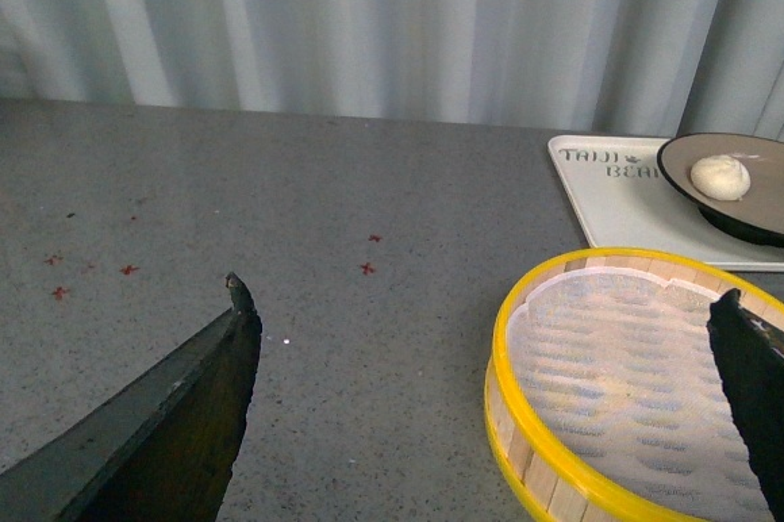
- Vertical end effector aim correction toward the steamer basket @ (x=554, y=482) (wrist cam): down
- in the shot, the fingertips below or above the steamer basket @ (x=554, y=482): above
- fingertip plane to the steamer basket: 3.4 in
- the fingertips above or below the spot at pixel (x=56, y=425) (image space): above
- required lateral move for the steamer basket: right
